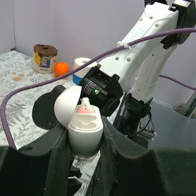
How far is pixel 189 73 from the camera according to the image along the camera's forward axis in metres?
0.752

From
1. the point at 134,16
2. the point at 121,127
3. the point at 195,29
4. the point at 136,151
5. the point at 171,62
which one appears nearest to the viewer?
the point at 136,151

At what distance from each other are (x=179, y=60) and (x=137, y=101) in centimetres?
35.6

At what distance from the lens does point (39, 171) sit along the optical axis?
5.2 cm

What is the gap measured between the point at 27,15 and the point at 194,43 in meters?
0.833

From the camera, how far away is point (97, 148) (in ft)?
0.389

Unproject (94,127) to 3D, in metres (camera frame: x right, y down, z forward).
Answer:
(-0.002, 0.021, 0.113)

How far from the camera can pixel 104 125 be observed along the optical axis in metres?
0.124

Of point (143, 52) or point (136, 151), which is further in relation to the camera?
point (143, 52)

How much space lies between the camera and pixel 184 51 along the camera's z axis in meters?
0.717

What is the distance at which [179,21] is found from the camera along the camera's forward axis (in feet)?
1.064

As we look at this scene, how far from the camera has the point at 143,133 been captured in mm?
607

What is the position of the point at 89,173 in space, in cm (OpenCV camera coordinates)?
(-2.3, 20.4, 42.7)

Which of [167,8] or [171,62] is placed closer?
[167,8]

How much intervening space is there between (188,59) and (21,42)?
2.967 ft

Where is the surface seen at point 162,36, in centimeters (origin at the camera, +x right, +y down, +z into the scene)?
(12.1, -11.5, 30.7)

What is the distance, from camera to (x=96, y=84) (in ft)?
0.980

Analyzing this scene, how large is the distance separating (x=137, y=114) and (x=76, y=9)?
22.61 inches

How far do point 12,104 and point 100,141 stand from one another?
21.44 inches

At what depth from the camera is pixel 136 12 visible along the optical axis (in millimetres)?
699

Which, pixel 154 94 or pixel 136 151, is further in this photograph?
pixel 154 94

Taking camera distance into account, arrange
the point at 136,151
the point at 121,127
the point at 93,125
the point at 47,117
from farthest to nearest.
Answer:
the point at 121,127 → the point at 47,117 → the point at 93,125 → the point at 136,151

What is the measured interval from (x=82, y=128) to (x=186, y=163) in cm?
8.3
